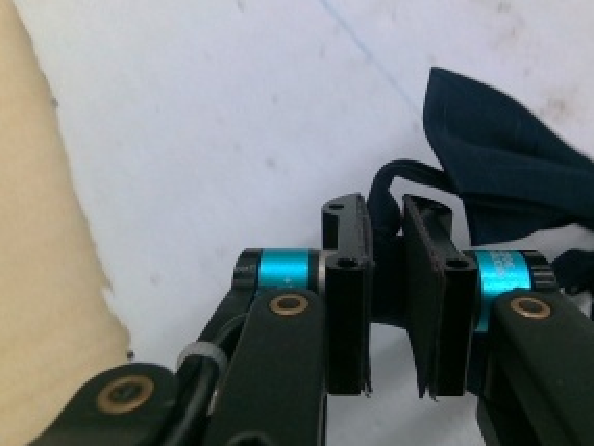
**How far back from the lens is the point at (x=80, y=78) (inches)?**
8.8 inches

**Estimate depth: the point at (x=330, y=36). Give it in inches.**
7.9 inches

**what depth is the point at (x=30, y=309) at
Give it in inches.**
8.0 inches

**Estimate the distance between the camera and the point at (x=524, y=211). Give it in inches.**
5.0 inches

**What distance is the point at (x=30, y=409) from the camera at (inches)?**
7.4 inches

**depth from camera for the point at (x=188, y=78)
Give it in inches.**
8.2 inches

**Depth to the point at (x=78, y=190), please. Give it in inches.**
7.9 inches

